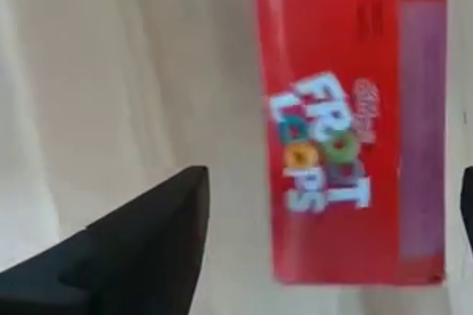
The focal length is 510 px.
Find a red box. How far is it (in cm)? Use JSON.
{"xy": [350, 7], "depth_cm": 9.6}
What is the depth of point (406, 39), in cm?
9.8
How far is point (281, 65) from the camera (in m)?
0.10
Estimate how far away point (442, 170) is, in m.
0.11
